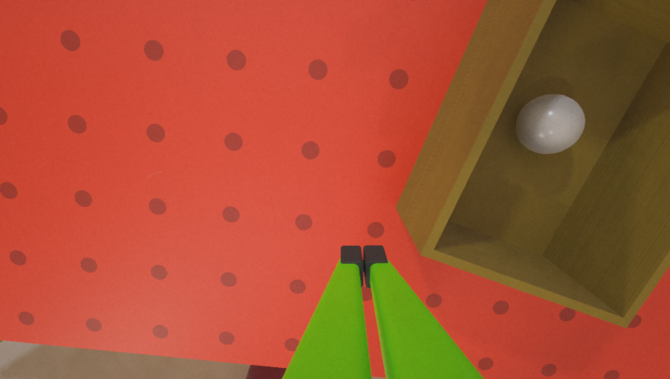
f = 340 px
How far does the bin at (x=572, y=198) sit from the gripper fingertips? -> ~20.1 cm.
How far does the ball at (x=550, y=124) sit from the gripper fingertips? -> ~15.1 cm.
How far does pixel (x=664, y=245) sit from the gripper fingertips? -> ~17.4 cm.
How far does pixel (x=449, y=297) sit from the gripper fingertips? -> ~16.5 cm.
How far does pixel (x=80, y=146) sit from the gripper fingertips? -> ~23.8 cm.
